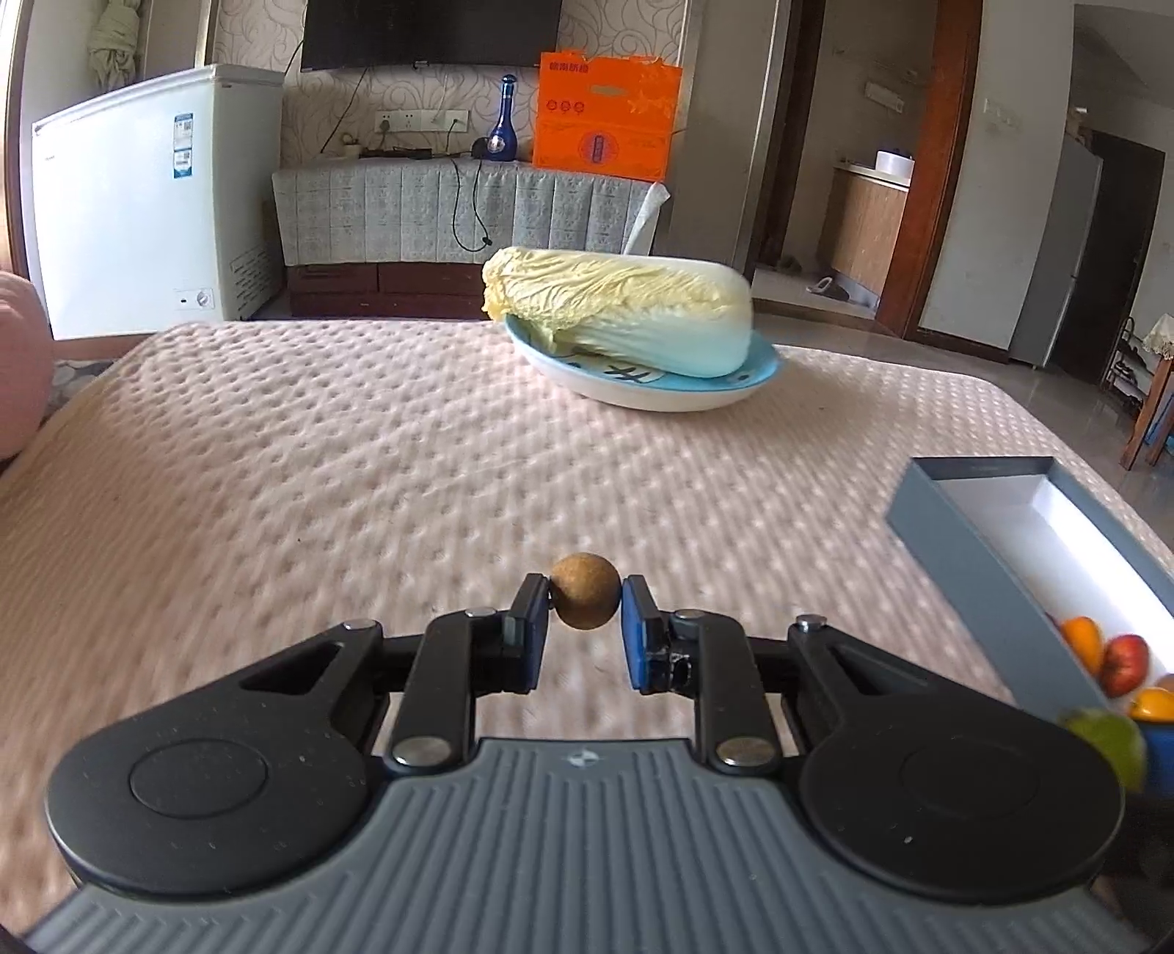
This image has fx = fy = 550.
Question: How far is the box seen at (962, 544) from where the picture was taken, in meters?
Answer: 0.220m

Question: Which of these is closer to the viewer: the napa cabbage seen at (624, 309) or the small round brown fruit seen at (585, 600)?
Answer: The small round brown fruit

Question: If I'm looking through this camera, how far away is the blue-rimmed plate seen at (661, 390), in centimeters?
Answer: 32.1cm

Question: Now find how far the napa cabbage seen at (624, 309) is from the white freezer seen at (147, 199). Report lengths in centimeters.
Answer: 163.8cm

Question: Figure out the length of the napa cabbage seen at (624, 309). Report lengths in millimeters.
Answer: 192mm

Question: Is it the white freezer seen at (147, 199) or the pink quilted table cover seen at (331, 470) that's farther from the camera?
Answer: The white freezer

